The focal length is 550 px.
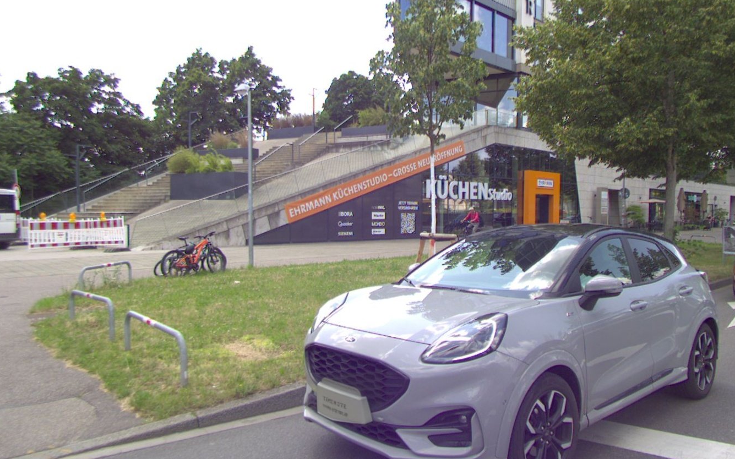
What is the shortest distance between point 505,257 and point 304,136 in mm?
31457

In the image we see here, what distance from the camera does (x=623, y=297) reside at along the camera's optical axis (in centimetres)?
392

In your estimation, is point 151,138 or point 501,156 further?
point 501,156

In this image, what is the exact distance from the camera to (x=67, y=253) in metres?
18.2

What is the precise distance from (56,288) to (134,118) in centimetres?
4346

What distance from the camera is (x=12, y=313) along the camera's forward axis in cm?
823

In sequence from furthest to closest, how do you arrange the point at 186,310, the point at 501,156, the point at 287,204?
the point at 501,156 → the point at 287,204 → the point at 186,310

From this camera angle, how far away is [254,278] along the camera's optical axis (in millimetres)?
11765

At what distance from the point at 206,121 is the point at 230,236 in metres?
29.6

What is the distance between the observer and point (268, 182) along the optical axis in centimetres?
2645

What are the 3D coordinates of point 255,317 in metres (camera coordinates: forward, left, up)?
(7.56, 1.55, -1.18)

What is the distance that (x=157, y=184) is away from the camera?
97.5 feet

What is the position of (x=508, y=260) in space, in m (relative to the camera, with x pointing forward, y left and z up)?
(5.37, -1.39, -0.29)

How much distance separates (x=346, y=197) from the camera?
2508cm

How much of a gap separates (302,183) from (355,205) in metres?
2.63

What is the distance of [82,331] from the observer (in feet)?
22.3

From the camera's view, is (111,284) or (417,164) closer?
(111,284)

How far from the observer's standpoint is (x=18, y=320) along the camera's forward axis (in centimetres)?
772

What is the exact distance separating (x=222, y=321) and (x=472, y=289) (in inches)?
179

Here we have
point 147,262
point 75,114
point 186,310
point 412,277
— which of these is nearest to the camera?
point 412,277

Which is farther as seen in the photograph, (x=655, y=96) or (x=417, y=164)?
(x=417, y=164)

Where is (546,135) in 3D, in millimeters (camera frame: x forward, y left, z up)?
(16508, -5379, 2734)

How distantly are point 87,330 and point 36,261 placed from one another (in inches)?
419
